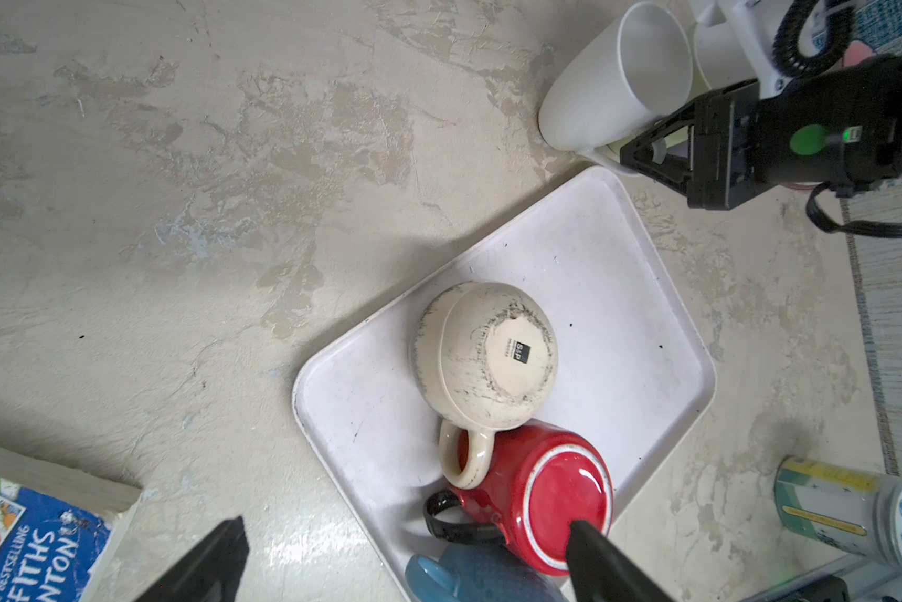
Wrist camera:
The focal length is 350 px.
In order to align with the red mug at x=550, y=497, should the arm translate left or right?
Right.
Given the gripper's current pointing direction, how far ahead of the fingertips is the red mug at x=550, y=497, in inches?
3.4 inches.
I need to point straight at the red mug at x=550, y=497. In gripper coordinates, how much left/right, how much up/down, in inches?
Right 3.7 inches; down 4.5 inches.
